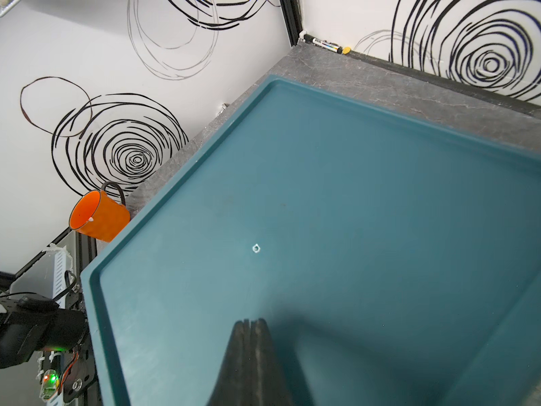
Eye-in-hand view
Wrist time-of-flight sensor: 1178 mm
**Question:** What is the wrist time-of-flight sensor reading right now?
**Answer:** 1178 mm

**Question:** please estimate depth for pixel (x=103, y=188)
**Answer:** about 57.0 centimeters

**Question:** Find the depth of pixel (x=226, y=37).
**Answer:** about 54.7 centimeters

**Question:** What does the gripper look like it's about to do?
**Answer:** Possibly pick up the tiny object

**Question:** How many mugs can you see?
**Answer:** One

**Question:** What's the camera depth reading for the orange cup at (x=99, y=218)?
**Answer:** about 43.8 centimeters

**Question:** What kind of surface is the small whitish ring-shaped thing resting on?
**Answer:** A blue tray-like surface with a raised rim

